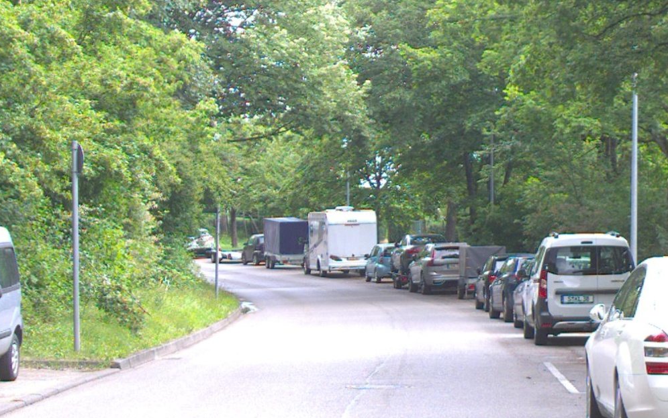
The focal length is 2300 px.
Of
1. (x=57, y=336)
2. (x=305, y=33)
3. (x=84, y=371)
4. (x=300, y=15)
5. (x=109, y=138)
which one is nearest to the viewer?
(x=84, y=371)

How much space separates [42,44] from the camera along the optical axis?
1261 inches

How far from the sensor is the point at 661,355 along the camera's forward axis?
15.3m

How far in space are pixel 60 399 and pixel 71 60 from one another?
1043 cm

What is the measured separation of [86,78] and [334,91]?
2815 centimetres

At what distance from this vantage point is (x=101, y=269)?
3573 cm

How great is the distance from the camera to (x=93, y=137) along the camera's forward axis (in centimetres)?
3295

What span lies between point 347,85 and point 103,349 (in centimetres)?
3840

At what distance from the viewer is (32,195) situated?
106ft

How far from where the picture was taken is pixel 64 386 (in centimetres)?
2543

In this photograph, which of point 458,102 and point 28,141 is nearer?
point 28,141

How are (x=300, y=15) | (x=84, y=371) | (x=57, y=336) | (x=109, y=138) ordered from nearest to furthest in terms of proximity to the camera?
(x=84, y=371)
(x=57, y=336)
(x=109, y=138)
(x=300, y=15)

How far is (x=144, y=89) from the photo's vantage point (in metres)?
37.8

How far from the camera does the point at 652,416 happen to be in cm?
1556

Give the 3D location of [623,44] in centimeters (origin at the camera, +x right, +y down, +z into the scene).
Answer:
(380, -215, 3028)

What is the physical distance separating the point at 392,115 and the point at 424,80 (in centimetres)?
202

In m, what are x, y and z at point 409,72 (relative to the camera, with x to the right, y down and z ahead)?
(2.52, -4.53, 76.99)

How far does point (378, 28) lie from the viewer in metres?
75.6

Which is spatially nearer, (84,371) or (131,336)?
(84,371)

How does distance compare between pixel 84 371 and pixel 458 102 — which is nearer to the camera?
pixel 84 371

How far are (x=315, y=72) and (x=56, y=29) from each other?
32364 millimetres

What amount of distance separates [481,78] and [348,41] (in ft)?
15.5

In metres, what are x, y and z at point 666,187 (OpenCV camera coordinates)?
(8.28, -0.55, 57.38)
